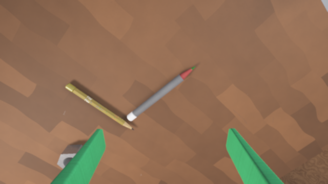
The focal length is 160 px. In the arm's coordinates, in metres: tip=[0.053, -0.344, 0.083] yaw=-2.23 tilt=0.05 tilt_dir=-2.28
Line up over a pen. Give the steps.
Pen: pixel (159, 94)
Spot straight below the gripper: (161, 83)
Offset right in the picture: about -0.003 m
Offset up in the picture: about -0.010 m
Picture right, in the arm's axes = (cos(yaw), sin(yaw)) = (cos(-2.23), sin(-2.23)) = (-0.612, -0.790)
Picture up, in the arm's axes = (-sin(yaw), cos(yaw)) = (0.790, -0.612)
Move = offset right * picture right + offset up * picture up = -0.003 * (-0.612, -0.790) + (-0.010) * (0.790, -0.612) = (-0.006, 0.008) m
Target = tip + move = (0.053, -0.344) + (-0.006, 0.008) = (0.047, -0.336) m
Length of the move = sqrt((-0.006)^2 + 0.008^2) = 0.010 m
Lined up before moving (within 0.02 m)? 0.010 < 0.02, so yes
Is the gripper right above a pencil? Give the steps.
Pencil: pixel (97, 105)
Spot straight below the gripper: (161, 83)
Offset right in the picture: about -0.077 m
Offset up in the picture: about -0.023 m
Picture right, in the arm's axes = (cos(yaw), sin(yaw)) = (cos(-2.23), sin(-2.23)) = (-0.612, -0.790)
Picture up, in the arm's axes = (-sin(yaw), cos(yaw)) = (0.790, -0.612)
Move = offset right * picture right + offset up * picture up = -0.077 * (-0.612, -0.790) + (-0.023) * (0.790, -0.612) = (0.029, 0.075) m
Target = tip + move = (0.053, -0.344) + (0.029, 0.075) = (0.082, -0.269) m
Length of the move = sqrt(0.029^2 + 0.075^2) = 0.080 m
Lined up (within 0.02 m)? 0.080 >= 0.02, so no
